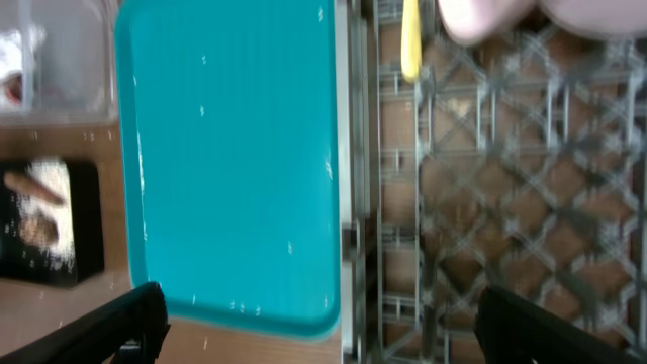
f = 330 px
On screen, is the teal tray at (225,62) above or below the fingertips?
above
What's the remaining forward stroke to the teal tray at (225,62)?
about 12.9 inches
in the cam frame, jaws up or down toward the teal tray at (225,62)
up
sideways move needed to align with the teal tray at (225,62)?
4.4 inches left
